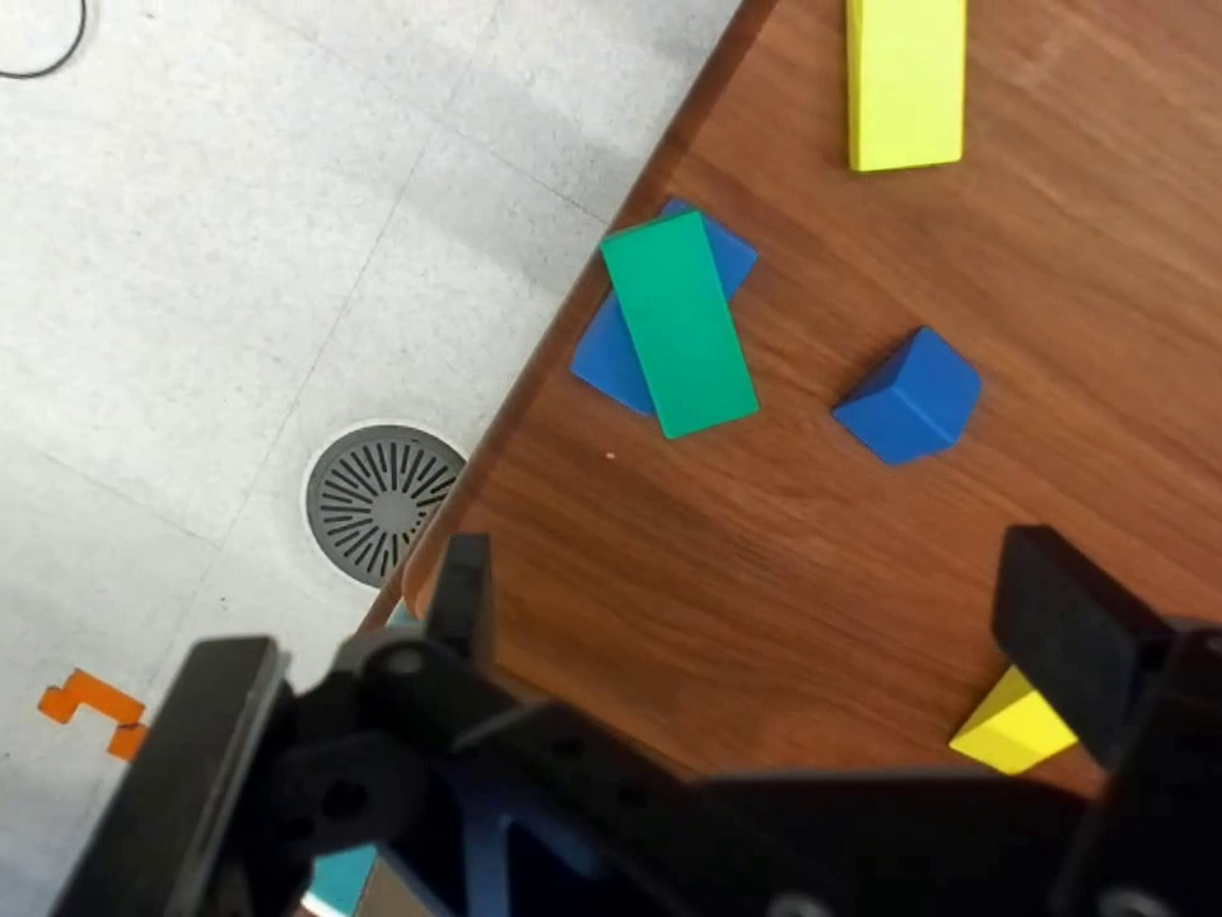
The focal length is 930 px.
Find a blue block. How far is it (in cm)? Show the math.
Location: (910, 409)
Edge pixels: (870, 449), (963, 359)
Span in the image = √((963 - 870)² + (449 - 359)²) = 129 px
Physical span ≈ 4.0 cm
Distance = focal length · physical span / span in the image = 930 · 4.0 / 129 = 28.8 cm
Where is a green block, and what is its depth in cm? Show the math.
Location: (661, 263)
Edge pixels: (648, 223), (712, 426)
Span in the image = √((712 - 648)² + (426 - 223)²) = 213 px
Physical span ≈ 5.9 cm
Distance = focal length · physical span / span in the image = 930 · 5.9 / 213 = 25.8 cm
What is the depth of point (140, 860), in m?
0.083
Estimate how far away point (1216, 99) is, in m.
0.270
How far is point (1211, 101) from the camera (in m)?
0.271
